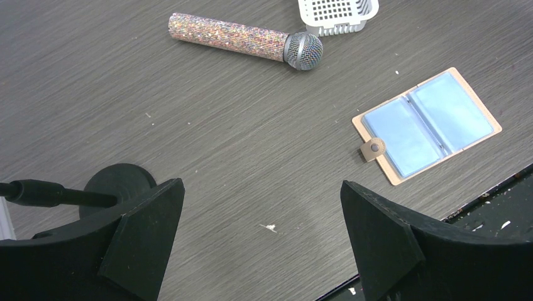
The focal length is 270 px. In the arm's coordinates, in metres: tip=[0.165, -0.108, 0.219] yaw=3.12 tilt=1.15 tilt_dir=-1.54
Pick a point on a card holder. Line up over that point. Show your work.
Card holder: pixel (434, 121)
Spot straight below the gripper: (281, 210)
Offset right in the image ≈ 0.200 m
Offset up in the image ≈ 0.109 m
Image right, in the arm's axes = (cos(yaw), sin(yaw)) = (cos(3.12), sin(3.12)) = (-1.000, 0.022)
Image up, in the arm's axes = (-sin(yaw), cos(yaw)) = (-0.022, -1.000)
Move = offset right × image right + offset up × image up = 0.200 × (-1.000, 0.022) + 0.109 × (-0.022, -1.000) = (-0.202, -0.105) m
Goal = tip + move = (0.165, -0.108) + (-0.202, -0.105) = (-0.037, -0.213) m
Distance to move = √((-0.202)² + (-0.105)²) = 0.228 m
Already lined up (within 0.02 m)? 0.228 ≥ 0.02, so no
